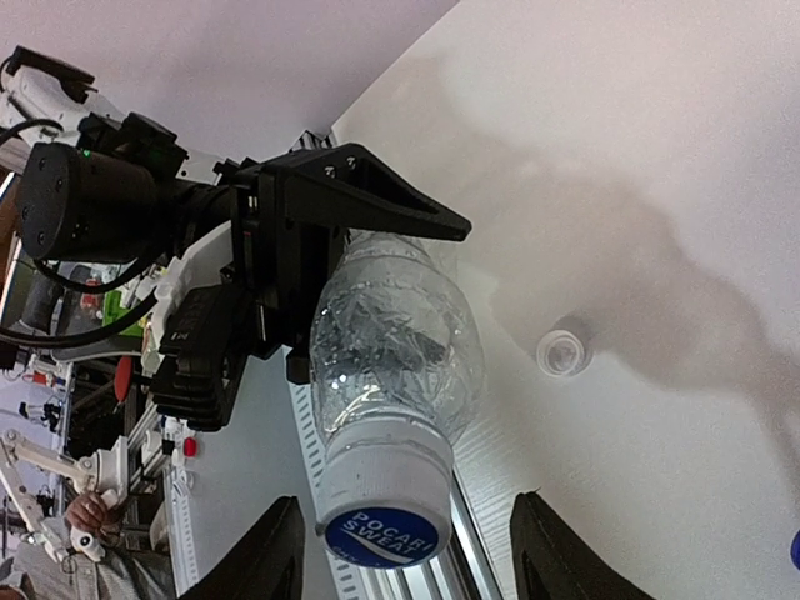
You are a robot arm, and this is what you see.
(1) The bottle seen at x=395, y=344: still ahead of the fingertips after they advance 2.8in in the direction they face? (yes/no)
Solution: no
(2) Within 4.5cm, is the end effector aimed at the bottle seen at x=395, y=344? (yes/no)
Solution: yes
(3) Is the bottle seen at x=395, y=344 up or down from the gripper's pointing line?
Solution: up
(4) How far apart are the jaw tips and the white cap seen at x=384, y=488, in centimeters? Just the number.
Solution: 2.1
